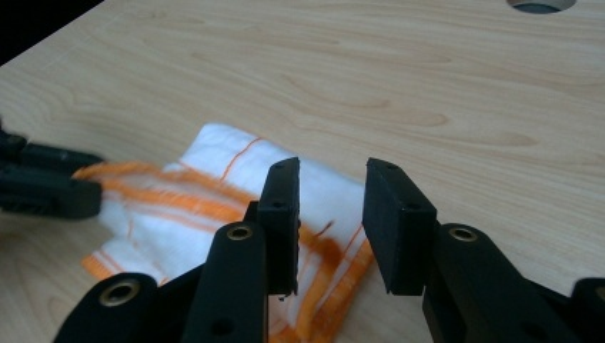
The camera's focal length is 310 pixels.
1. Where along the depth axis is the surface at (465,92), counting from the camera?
The surface at (465,92) sits about 21.8 cm away.
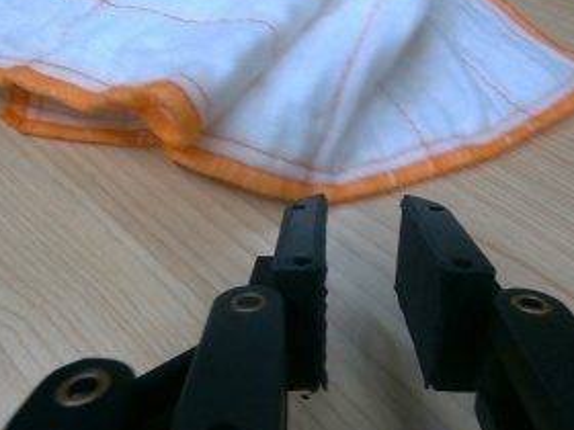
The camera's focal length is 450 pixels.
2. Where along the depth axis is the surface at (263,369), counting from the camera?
The surface at (263,369) sits about 5.8 cm away.
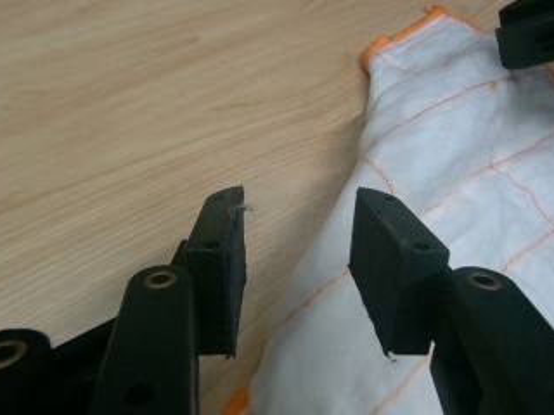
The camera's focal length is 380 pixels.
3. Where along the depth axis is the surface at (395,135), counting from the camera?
The surface at (395,135) sits about 18.0 cm away.
